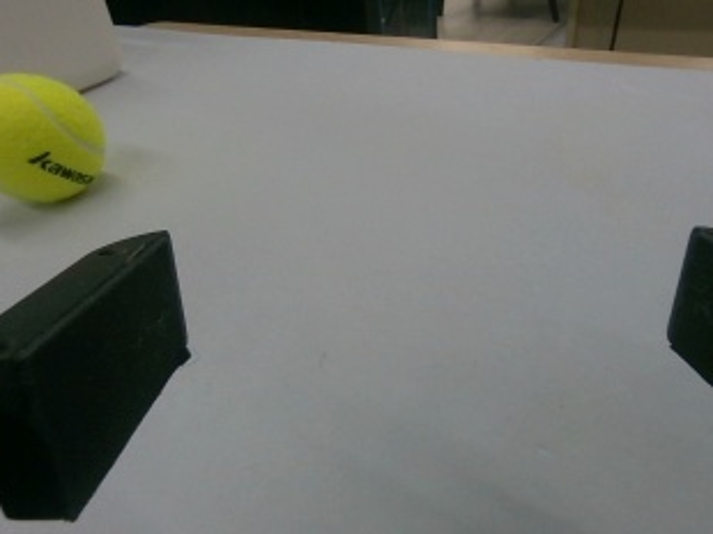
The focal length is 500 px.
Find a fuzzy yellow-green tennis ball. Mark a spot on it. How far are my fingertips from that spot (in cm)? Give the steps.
Where the fingertips would meet: pixel (429, 286), depth ≈ 11.2 cm
Fuzzy yellow-green tennis ball: pixel (31, 139), depth ≈ 24.0 cm
Forward = object depth - fingertip depth = 24.0 - 11.2 = 12.8 cm
Right of the fingertips ≈ -18.2 cm
Down from the fingertips ≈ -6.4 cm
Distance = √(forward² + right² + down²) = √(12.8² + (-18.2)² + (-6.4)²) = 23.2 cm
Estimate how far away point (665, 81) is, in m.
0.34
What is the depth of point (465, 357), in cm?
16.8
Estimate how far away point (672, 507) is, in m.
0.12
